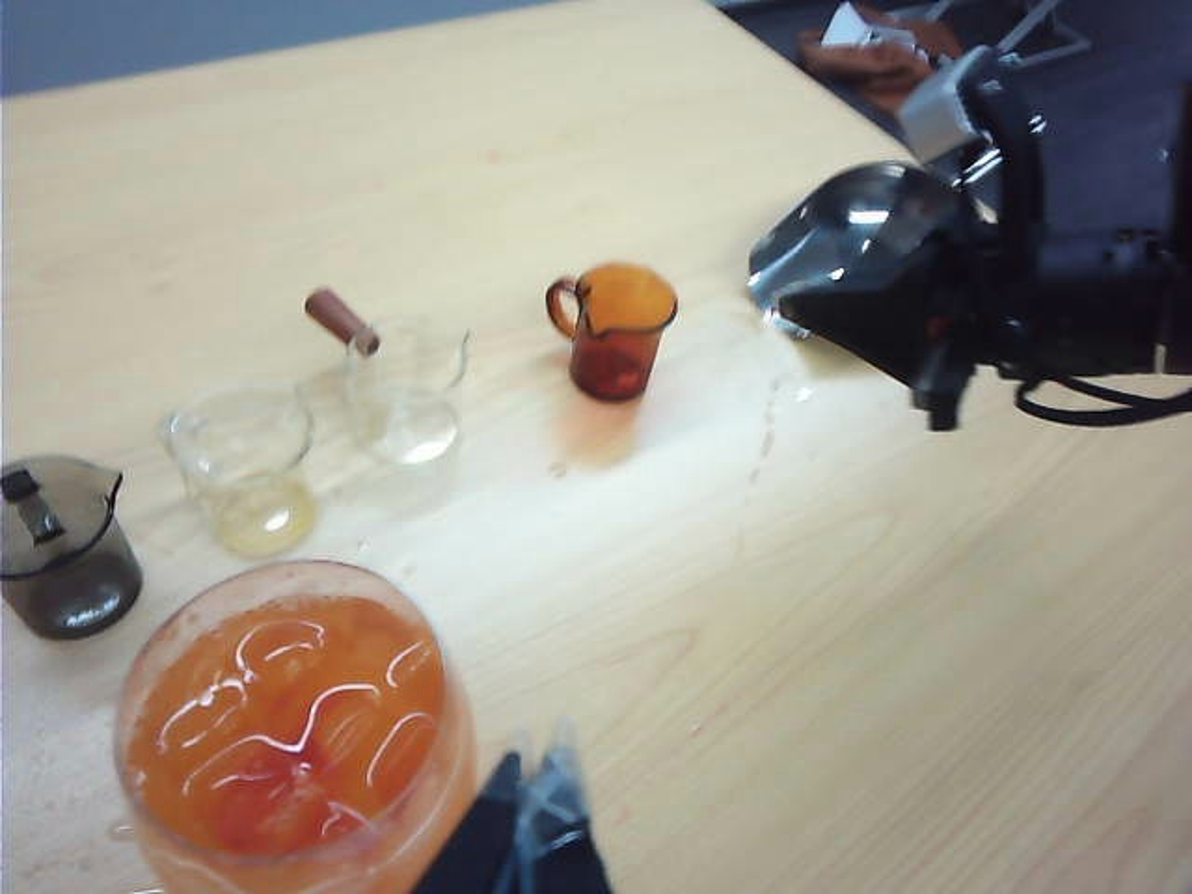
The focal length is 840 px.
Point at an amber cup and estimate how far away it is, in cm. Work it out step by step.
Pixel: (626, 302)
Edge pixels: (599, 267), (641, 392)
Apparent size = sqrt((641 - 599)^2 + (392 - 267)^2) = 132 px
Real size ≈ 7.7 cm
Distance = focal length * real size / apparent size = 840 * 7.7 / 132 = 49.0 cm
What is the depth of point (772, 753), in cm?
38.6
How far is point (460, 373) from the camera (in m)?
0.457
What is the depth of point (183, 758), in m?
0.181
